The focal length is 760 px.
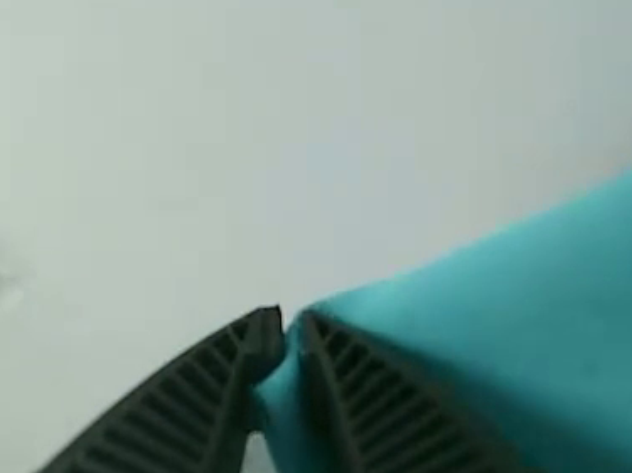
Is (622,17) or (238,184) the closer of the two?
(622,17)

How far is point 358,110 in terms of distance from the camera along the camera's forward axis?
0.550 m

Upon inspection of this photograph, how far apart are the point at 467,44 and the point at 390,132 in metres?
0.084

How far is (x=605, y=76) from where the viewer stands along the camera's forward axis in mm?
537

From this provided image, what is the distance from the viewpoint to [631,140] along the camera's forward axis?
0.563 meters

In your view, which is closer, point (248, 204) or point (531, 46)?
point (531, 46)

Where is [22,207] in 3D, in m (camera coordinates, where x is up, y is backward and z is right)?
(0.022, -0.588, -0.224)

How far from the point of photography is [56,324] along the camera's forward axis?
0.646 m

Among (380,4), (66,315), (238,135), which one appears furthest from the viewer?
(66,315)

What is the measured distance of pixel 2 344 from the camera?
657 millimetres

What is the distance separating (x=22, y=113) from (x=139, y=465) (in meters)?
0.504

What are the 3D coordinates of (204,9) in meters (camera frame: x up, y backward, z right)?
(0.154, -0.510, -0.075)

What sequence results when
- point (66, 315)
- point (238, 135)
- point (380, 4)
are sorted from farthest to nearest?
point (66, 315)
point (238, 135)
point (380, 4)

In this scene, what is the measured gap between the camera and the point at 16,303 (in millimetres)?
635

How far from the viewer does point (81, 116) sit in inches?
21.62

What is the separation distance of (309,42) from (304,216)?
140 mm

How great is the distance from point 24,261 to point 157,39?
219 millimetres

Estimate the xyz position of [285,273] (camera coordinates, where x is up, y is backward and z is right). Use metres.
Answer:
(-0.030, -0.623, -0.025)

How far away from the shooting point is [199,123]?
1.815 ft

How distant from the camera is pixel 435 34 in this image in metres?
0.521

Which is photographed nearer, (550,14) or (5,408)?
(550,14)

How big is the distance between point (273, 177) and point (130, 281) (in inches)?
5.96

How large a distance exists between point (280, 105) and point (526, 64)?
0.584 feet
